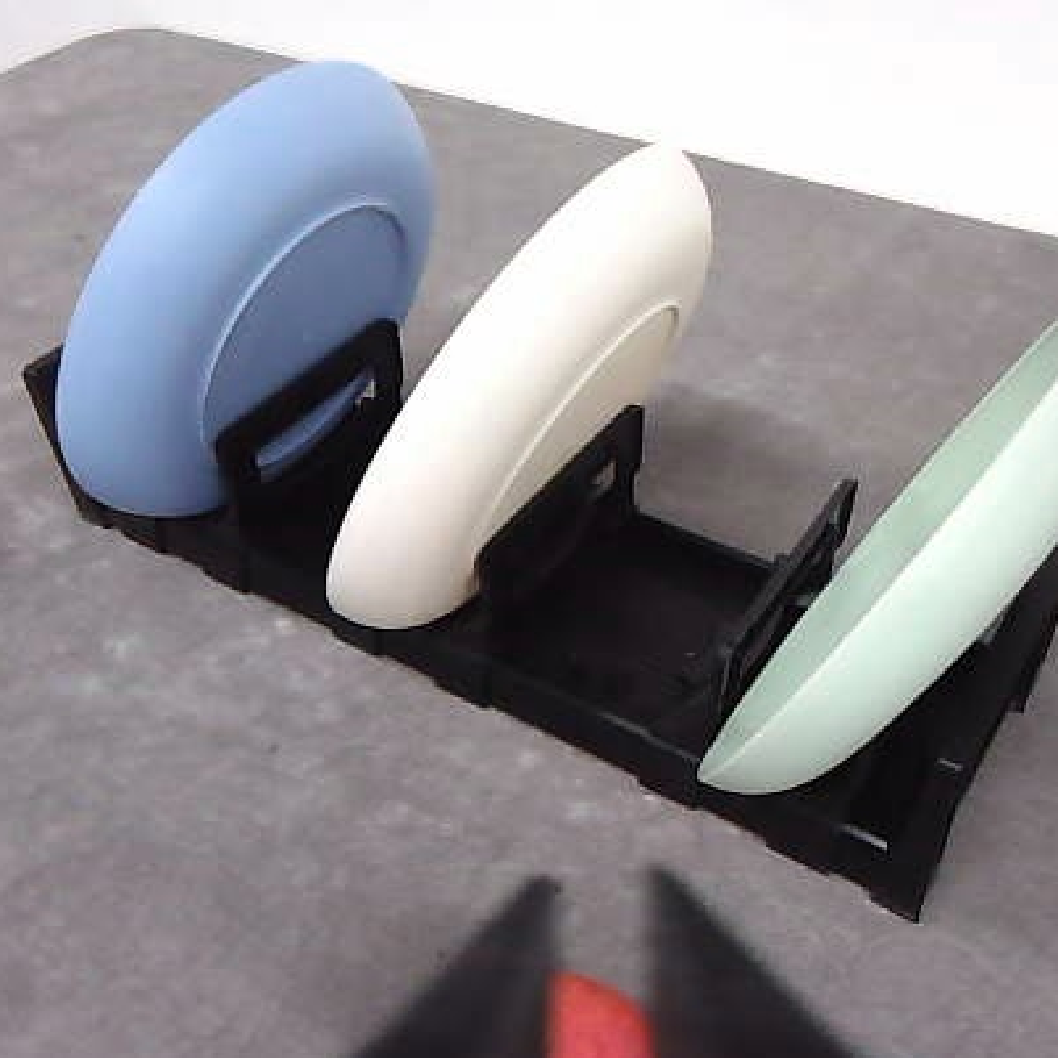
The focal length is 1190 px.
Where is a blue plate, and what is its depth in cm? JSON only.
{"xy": [275, 235], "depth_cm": 40.4}
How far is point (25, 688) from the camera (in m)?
0.466
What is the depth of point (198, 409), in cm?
43.0
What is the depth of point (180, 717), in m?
0.454
